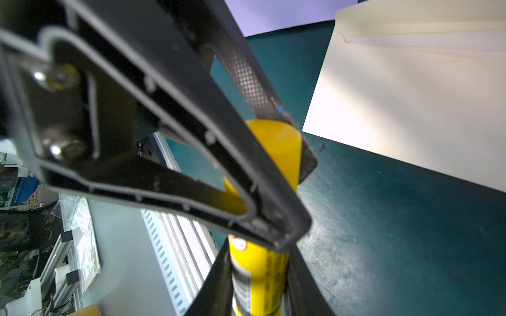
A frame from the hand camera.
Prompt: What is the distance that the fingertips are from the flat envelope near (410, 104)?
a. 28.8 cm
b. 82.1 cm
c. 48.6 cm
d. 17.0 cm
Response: d. 17.0 cm

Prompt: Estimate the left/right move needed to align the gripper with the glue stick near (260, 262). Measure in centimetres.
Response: 0.2 cm left

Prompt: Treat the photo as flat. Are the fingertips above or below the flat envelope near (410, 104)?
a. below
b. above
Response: a. below

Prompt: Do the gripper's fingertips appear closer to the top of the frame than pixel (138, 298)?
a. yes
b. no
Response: a. yes

